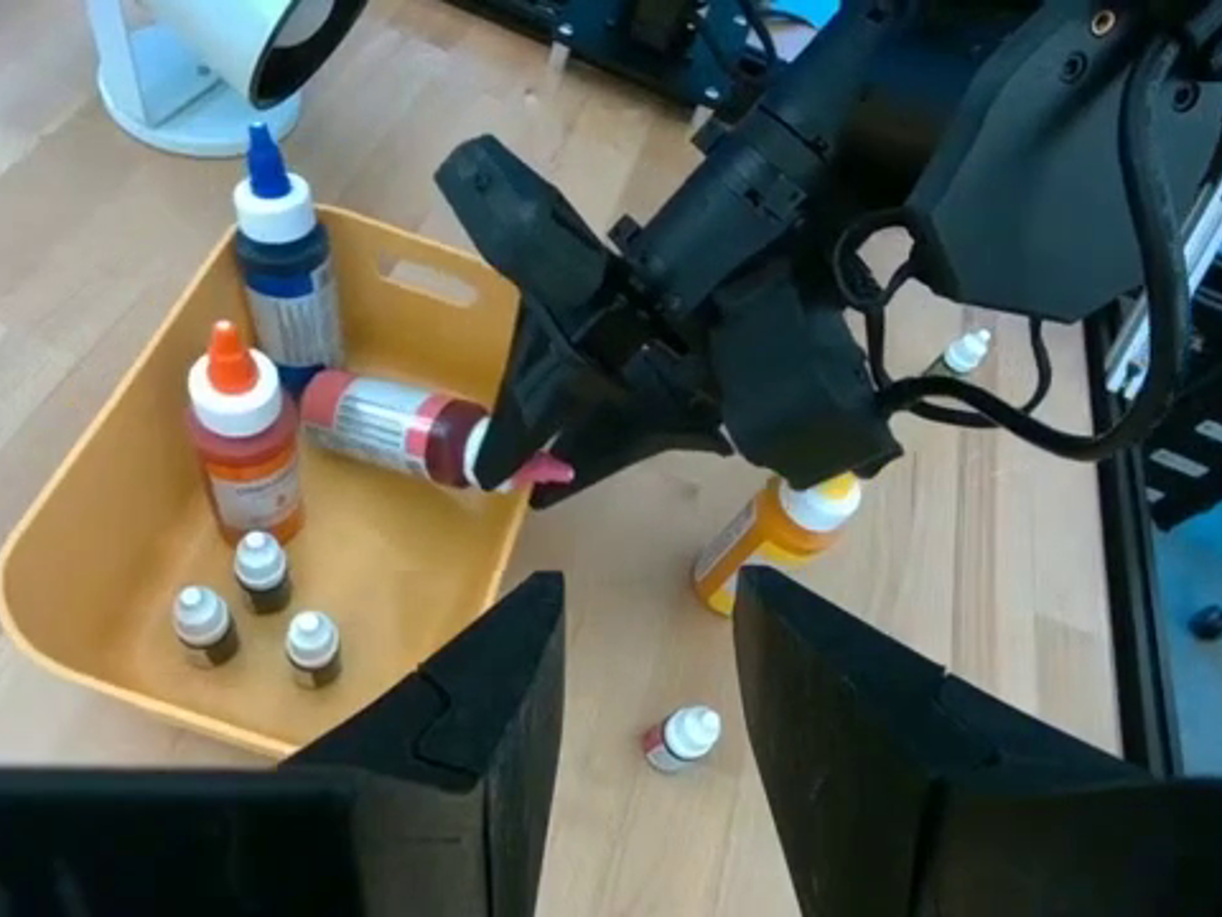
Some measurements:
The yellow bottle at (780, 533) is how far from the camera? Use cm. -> roughly 32.1 cm
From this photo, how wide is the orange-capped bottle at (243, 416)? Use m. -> roughly 0.033 m
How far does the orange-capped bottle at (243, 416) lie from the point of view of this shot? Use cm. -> roughly 26.6 cm
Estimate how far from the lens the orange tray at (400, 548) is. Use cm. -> roughly 35.0 cm
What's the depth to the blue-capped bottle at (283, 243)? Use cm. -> roughly 28.9 cm
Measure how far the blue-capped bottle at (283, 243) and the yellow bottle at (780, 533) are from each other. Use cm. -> roughly 21.3 cm
